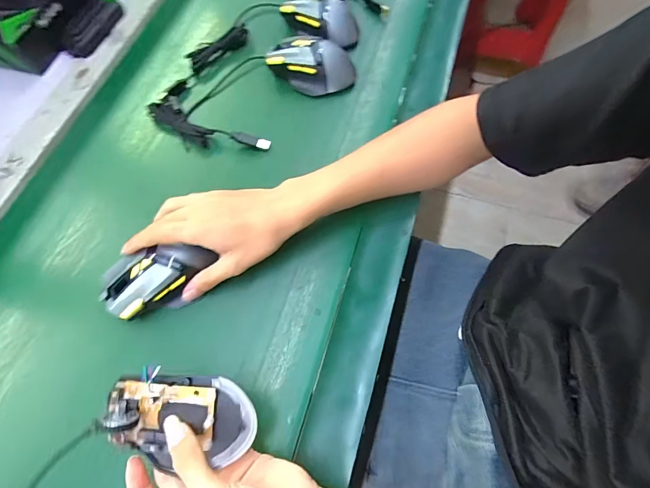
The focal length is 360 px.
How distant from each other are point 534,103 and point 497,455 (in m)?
0.303

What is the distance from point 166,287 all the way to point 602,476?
0.386m

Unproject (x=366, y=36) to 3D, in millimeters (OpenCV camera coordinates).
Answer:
(57, -290, 500)

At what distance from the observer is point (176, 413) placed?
266 mm

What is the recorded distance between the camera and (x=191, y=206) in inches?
13.25

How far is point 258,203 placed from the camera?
337 millimetres

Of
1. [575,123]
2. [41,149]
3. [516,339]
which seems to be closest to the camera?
[575,123]

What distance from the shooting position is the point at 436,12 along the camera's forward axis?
0.538 m

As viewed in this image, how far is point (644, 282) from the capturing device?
0.886ft

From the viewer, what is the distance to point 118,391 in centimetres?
26.6

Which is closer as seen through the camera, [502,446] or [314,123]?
[502,446]

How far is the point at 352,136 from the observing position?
0.454 meters

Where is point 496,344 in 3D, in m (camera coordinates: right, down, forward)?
(0.160, 0.094, 0.345)

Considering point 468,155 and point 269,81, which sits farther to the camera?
point 269,81

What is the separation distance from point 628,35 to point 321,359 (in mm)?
349

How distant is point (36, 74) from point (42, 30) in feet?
0.188

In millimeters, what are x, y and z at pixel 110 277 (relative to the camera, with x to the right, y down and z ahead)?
(-211, 32, 346)

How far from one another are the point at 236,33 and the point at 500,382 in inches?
20.73

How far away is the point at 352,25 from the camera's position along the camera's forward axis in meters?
0.492

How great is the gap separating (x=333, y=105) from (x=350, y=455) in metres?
0.389

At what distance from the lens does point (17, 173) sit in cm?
41.9

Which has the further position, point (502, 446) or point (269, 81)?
point (269, 81)

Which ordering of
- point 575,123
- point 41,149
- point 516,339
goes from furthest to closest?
point 41,149
point 516,339
point 575,123
